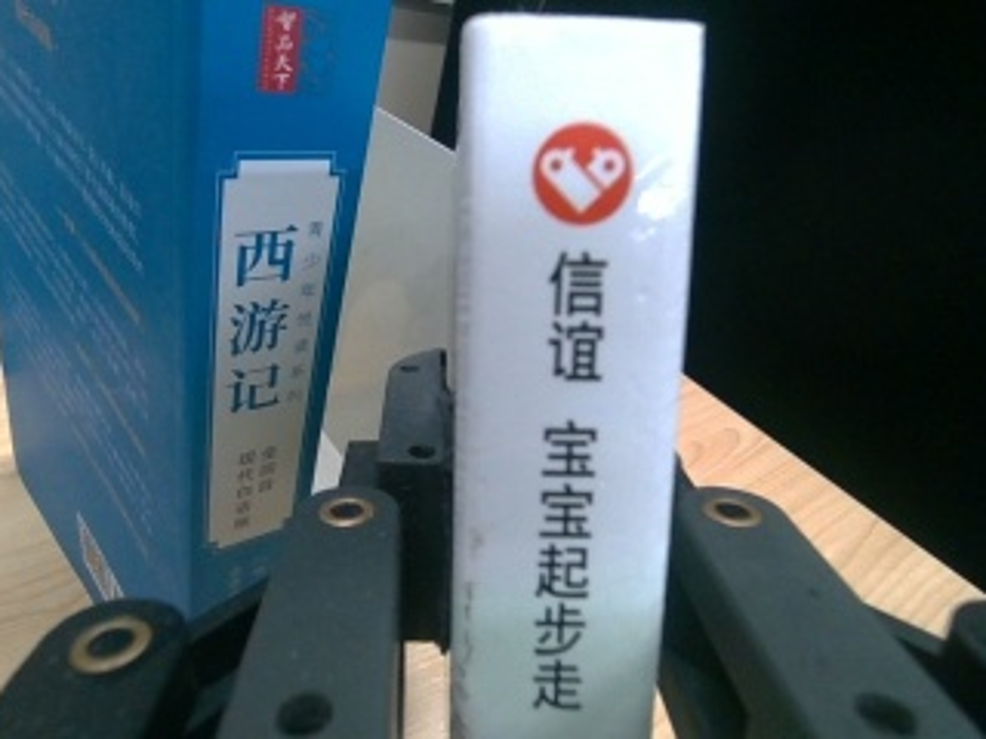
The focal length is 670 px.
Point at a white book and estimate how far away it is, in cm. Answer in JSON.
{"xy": [580, 84], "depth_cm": 5.5}
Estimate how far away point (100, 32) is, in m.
0.112
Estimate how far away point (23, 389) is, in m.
0.241
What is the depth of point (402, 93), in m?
1.648
